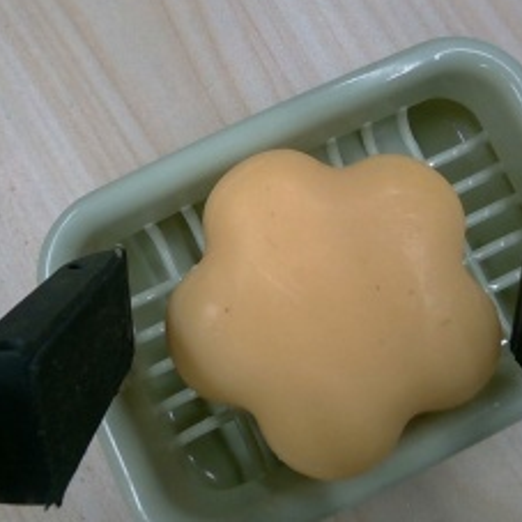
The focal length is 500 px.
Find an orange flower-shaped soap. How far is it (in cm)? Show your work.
Pixel: (332, 329)
Edges: (197, 390), (460, 208)
Span in the image = sqrt((460 - 197)**2 + (390 - 208)**2) = 320 px
Physical span ~ 5.8 cm
Distance = focal length * physical span / span in the image = 500 * 5.8 / 320 = 9.1 cm
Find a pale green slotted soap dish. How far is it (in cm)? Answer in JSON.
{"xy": [444, 104], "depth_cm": 12.6}
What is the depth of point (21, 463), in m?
0.064
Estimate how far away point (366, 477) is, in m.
0.104
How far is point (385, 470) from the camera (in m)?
0.104
